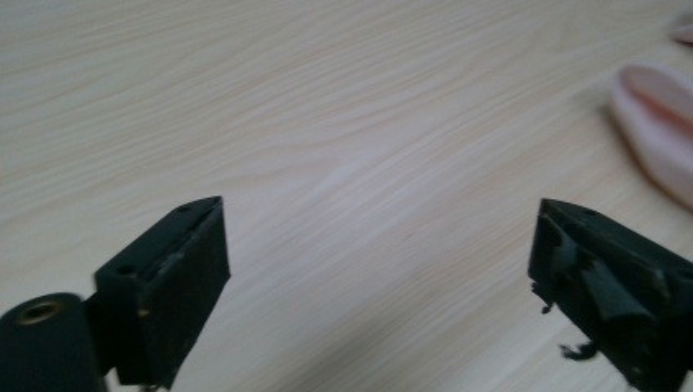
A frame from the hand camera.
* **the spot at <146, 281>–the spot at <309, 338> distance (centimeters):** 10
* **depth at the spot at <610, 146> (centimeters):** 22
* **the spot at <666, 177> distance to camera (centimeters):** 20
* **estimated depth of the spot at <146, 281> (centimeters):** 6
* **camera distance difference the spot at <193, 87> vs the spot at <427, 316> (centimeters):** 7
